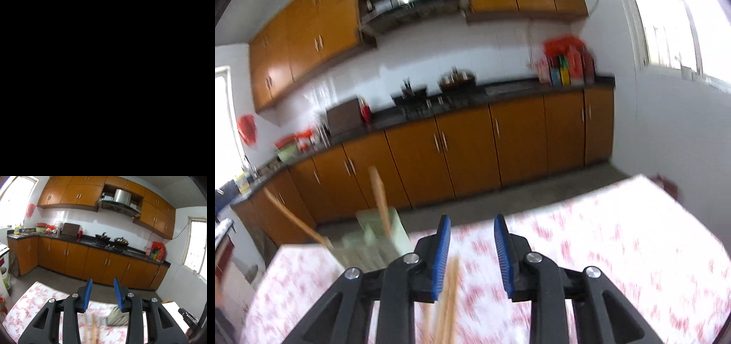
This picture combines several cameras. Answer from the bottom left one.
Point (105, 253) or the pale green utensil holder at (117, 317): which one is nearer the camera?
the pale green utensil holder at (117, 317)

Point (103, 301) or point (117, 275): which one is nearer the camera?
point (103, 301)

Point (108, 224) or point (61, 305): which one is nearer the camera?
point (61, 305)

